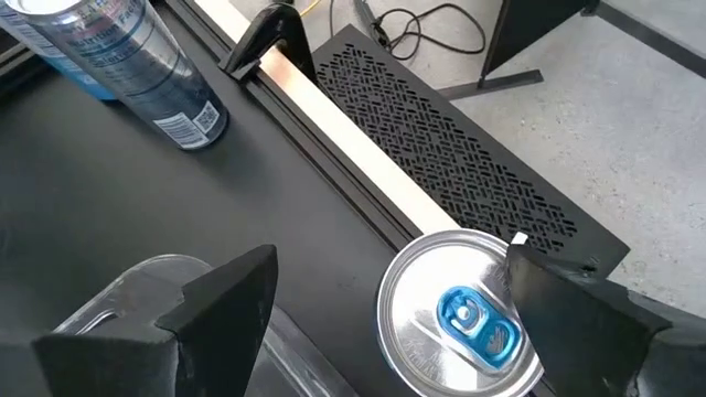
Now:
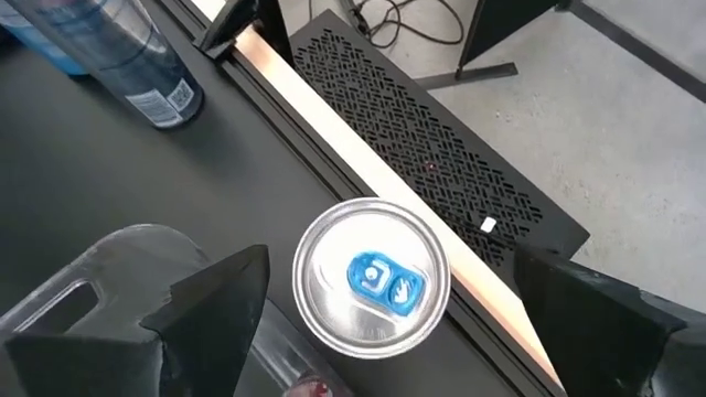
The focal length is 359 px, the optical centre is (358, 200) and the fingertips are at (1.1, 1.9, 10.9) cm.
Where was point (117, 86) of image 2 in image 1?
[145, 111]
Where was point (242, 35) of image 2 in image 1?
[266, 55]
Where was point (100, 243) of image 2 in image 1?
[127, 274]
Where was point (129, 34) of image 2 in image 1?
[157, 60]
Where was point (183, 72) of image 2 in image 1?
[209, 94]
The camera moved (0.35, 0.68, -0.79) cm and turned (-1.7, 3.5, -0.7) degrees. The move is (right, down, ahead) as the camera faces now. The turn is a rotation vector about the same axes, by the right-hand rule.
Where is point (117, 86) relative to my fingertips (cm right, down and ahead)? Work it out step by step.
Same point in image 1: (145, 111)
Lens distortion: small
Corrected for the turn = (145, 111) rotated by (1.7, -3.5, 0.7) degrees = (114, 93)
Disparity in y = 93 − 86 = 7 px, too small to triangulate
Estimated depth ≈ 22.7 cm
Right of the camera ≈ -15.5 cm
Down from the camera ≈ -7.3 cm
From the fingertips = (right, down, depth) − fingertips = (-15.5, -7.3, 22.7) − (1.1, 1.9, 10.9) = (-16.6, -9.2, 11.8) cm
Between the fingers? no
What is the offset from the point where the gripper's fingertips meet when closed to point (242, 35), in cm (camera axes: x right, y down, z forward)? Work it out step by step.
Same point in image 1: (266, 55)
Lens distortion: small
Corrected for the turn = (266, 55) rotated by (1.7, -3.5, 0.7) degrees = (243, 38)
Disparity in y = 38 − 35 = 3 px, too small to triangulate
Estimated depth ≈ 29.5 cm
Right of the camera ≈ -9.7 cm
Down from the camera ≈ -13.6 cm
From the fingertips = (right, down, depth) − fingertips = (-9.7, -13.6, 29.5) − (1.1, 1.9, 10.9) = (-10.8, -15.5, 18.6) cm
Between the fingers? no
